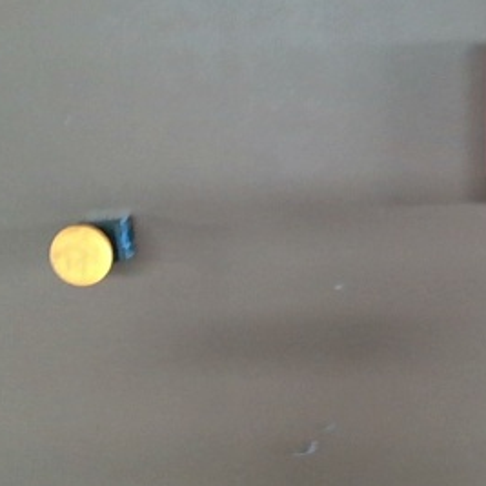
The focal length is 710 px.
### Would the yellow button make it through a 1.9 cm-wide passage? Yes or no?
no

